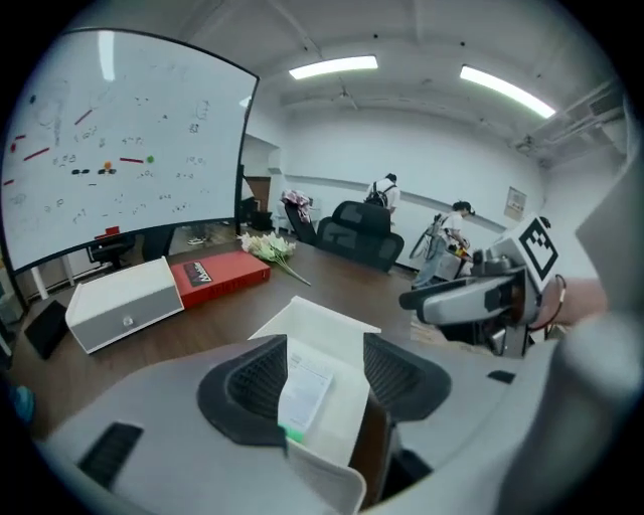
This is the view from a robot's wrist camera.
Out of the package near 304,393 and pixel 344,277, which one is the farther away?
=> Probably pixel 344,277.
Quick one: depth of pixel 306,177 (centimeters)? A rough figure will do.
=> I'd estimate 309 cm.
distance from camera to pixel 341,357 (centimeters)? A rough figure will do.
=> The depth is 24 cm.
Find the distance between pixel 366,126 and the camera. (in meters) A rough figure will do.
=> The camera is 2.28 m from pixel 366,126.
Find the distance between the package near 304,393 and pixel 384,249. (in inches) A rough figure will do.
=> Around 29 in.
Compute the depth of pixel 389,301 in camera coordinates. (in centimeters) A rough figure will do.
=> I'd say 44 cm.
